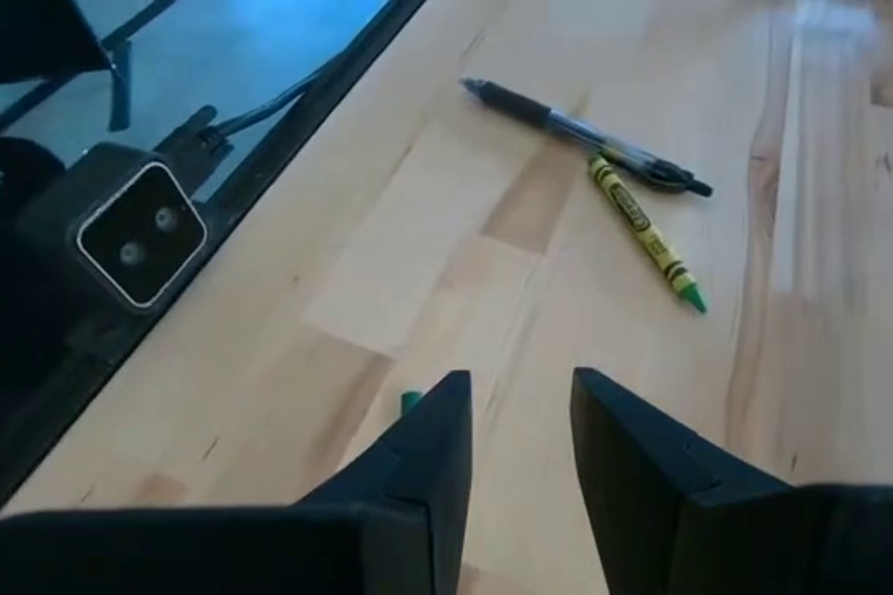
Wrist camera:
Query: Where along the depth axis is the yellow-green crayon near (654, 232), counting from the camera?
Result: 232 mm
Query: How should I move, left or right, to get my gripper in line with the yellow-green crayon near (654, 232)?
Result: Right
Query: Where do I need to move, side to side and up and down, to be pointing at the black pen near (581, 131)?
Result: Right by 46 mm; up by 40 mm
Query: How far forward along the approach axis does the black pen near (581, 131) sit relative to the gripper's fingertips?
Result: 183 mm
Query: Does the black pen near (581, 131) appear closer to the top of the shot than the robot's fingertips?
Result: Yes
